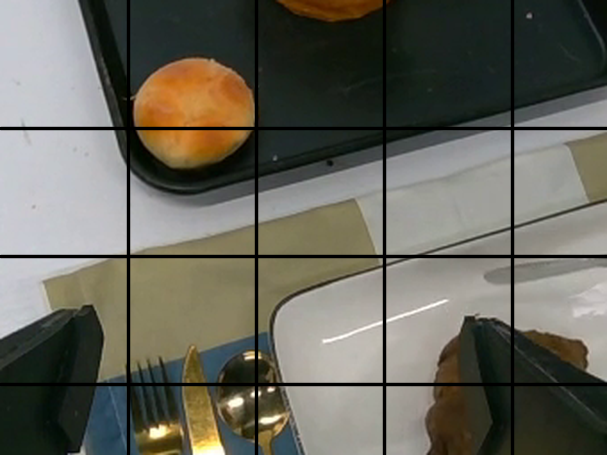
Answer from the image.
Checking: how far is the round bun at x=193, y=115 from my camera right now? 15.2 inches
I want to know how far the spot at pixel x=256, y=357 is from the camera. 14.4 inches
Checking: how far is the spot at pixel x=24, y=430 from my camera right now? 4.6 inches
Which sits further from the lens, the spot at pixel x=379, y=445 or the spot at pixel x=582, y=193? the spot at pixel x=582, y=193
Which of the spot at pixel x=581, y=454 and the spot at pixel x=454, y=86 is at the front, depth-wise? the spot at pixel x=581, y=454
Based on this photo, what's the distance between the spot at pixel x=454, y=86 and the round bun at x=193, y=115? 6.8 inches
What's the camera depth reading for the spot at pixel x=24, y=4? 17.3 inches
